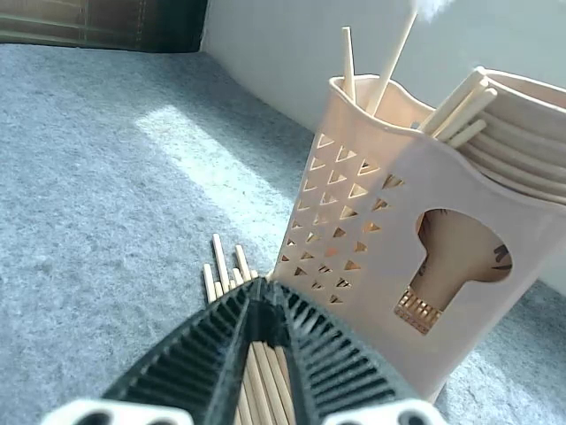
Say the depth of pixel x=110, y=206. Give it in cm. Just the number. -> 32.7
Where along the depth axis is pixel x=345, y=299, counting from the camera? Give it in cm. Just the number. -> 25.9
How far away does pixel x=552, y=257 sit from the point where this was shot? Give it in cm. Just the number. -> 18.2
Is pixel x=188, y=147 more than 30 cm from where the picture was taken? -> Yes
